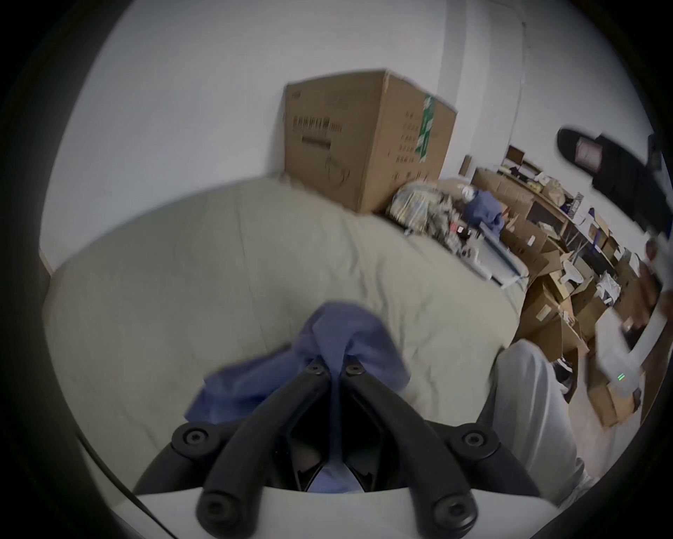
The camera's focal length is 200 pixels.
Input: I'm trying to figure out if point (338,284) or point (282,177) is closer to the camera. Which?
1: point (282,177) 2: point (338,284)
Output: 2
Input: For this image, determine the depth of point (189,290).
1: 53.4 cm 2: 21.2 cm 3: 84.6 cm 4: 33.6 cm
Output: 4
Input: Please report the distance between the lens and point (282,402).
1: 6.3 cm 2: 13.1 cm
Output: 1
Input: What is the Euclidean distance between point (338,284) and point (282,402)?
1: 9.6 cm 2: 34.3 cm 3: 18.2 cm 4: 5.1 cm
Output: 2
Input: How far from the camera would you say point (386,218) is?
1: 102.2 cm 2: 64.9 cm
Output: 2
